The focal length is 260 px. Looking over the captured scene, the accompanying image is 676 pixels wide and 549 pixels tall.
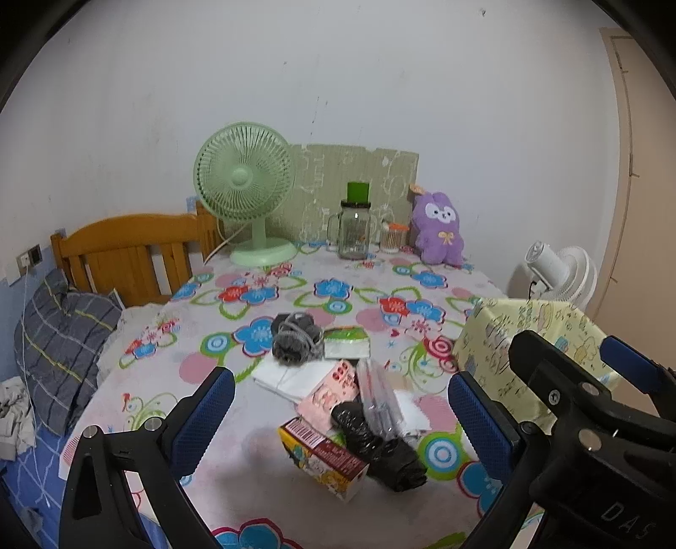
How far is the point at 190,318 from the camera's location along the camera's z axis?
15.12 inches

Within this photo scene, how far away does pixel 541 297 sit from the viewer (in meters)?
0.692

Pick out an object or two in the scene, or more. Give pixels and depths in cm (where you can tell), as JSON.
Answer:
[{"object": "green fan", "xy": [245, 186], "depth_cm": 45.1}, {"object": "green-and-white pack", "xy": [347, 343], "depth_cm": 29.1}, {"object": "green board", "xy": [359, 178]}, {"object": "purple plush", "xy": [440, 230], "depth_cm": 61.7}, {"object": "table", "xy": [296, 498], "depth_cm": 16.6}, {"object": "printed carton", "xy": [323, 458], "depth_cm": 15.9}]

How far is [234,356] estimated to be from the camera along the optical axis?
319 mm

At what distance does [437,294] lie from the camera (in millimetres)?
491

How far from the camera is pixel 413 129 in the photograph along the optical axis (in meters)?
0.601

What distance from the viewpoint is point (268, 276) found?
0.535 metres

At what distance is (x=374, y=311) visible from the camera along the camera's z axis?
43.1cm

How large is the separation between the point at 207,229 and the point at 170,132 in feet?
1.146

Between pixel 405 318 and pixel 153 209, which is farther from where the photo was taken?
pixel 153 209

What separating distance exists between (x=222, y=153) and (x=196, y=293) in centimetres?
28.3

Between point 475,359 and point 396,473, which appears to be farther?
point 475,359

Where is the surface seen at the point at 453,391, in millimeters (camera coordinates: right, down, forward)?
(51, 44, 105)

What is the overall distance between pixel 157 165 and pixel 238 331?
25.78 inches

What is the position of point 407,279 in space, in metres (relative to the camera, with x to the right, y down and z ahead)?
(0.143, -0.034, 0.547)

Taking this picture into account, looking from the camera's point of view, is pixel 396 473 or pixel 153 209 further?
pixel 153 209

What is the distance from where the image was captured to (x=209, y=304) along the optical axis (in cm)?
42.4

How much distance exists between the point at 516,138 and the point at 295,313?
87.4cm
